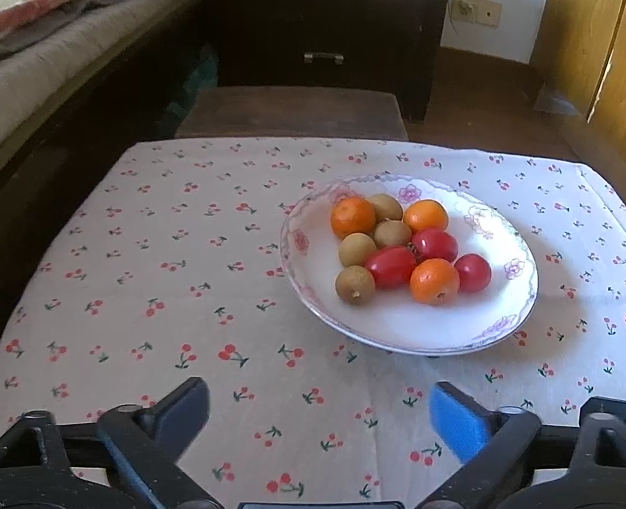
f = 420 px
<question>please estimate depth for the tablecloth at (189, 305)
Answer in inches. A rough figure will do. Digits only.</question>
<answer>11</answer>
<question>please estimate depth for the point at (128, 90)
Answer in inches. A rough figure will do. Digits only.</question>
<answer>21</answer>
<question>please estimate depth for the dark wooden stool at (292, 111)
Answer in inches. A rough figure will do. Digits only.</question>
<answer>20</answer>
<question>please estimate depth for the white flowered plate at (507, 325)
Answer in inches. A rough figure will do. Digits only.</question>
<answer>9</answer>
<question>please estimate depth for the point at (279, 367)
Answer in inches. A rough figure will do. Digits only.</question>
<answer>10</answer>
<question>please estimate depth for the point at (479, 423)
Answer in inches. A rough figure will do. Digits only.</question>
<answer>4</answer>
